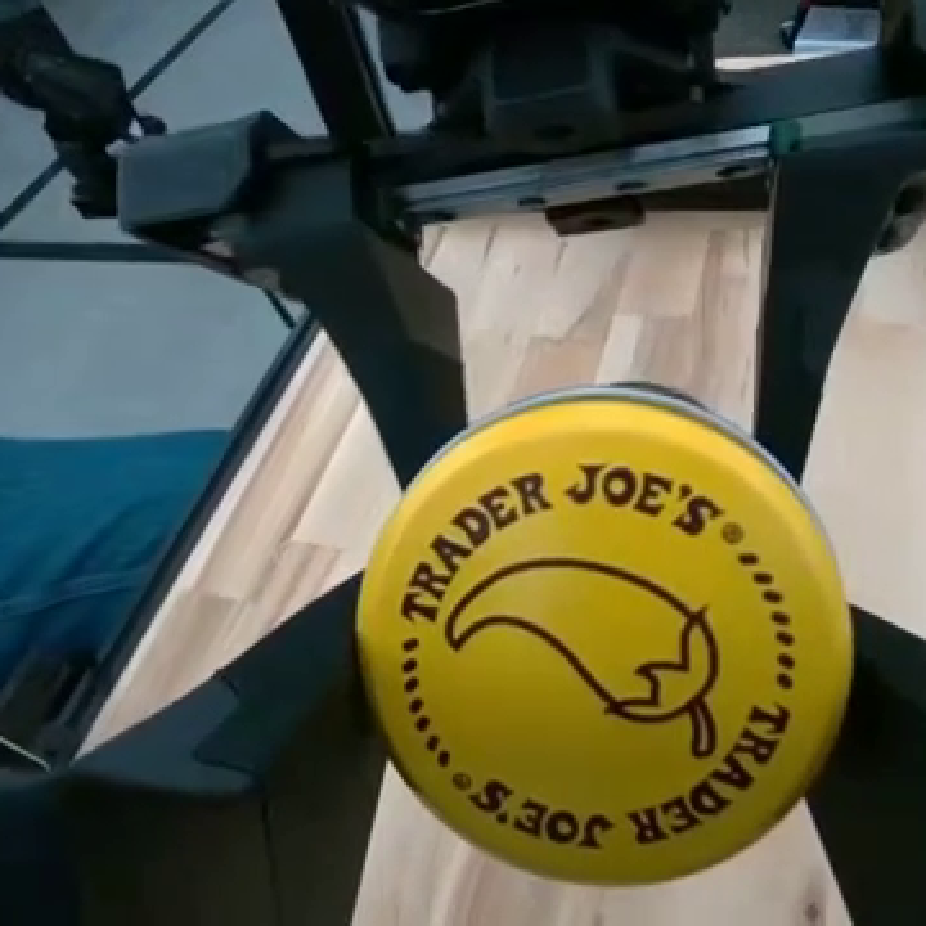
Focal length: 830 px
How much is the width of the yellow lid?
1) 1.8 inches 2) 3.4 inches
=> 1
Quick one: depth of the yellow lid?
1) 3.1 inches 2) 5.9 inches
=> 1
